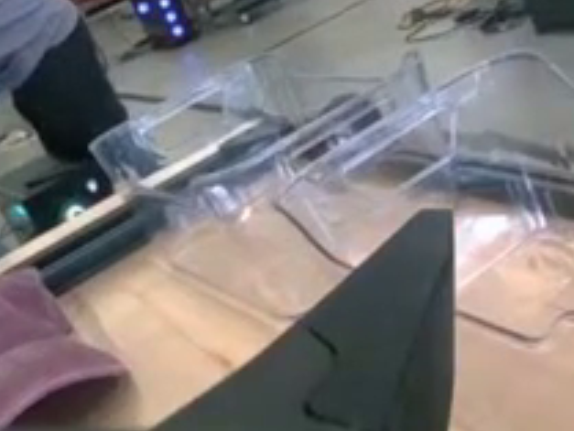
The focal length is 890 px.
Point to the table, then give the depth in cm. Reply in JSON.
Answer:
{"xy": [188, 344], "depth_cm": 59.0}

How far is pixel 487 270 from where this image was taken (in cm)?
50.2

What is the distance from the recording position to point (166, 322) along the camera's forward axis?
2.073ft

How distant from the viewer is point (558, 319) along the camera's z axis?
434 millimetres

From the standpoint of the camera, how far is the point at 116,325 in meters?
0.66

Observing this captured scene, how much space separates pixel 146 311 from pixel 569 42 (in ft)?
10.08

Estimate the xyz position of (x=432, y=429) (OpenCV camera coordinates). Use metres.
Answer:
(0.013, 0.019, 0.080)

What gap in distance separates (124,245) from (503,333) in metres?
0.41

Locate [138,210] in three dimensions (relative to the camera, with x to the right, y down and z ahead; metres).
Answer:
(-0.104, -0.006, 0.689)

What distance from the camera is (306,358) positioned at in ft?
0.23

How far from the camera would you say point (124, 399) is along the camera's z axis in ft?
1.85

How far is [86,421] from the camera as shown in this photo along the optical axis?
22.09 inches

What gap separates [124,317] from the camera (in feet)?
2.20
